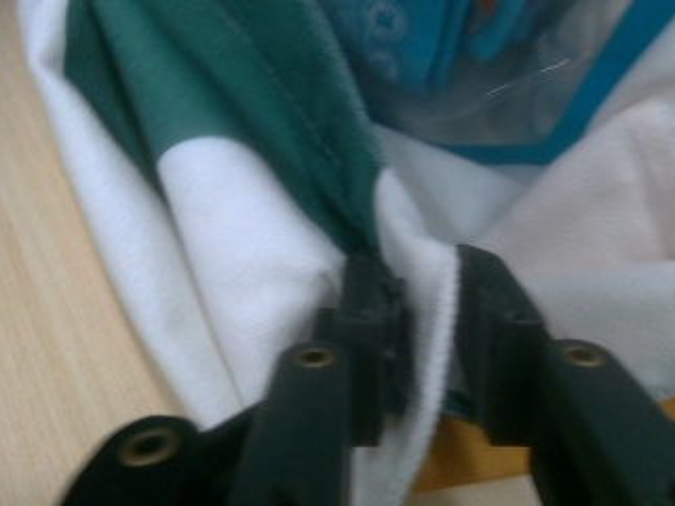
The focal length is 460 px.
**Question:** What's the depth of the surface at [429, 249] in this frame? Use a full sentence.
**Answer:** The surface at [429, 249] sits 9 centimeters from the camera.

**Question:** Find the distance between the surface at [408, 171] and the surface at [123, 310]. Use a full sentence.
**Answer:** A straight line from the surface at [408, 171] to the surface at [123, 310] would be 9 centimeters long.

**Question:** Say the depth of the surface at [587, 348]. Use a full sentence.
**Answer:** Looking through the camera, the surface at [587, 348] is about 6 centimeters away.

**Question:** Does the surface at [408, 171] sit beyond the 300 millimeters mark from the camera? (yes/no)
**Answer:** No.

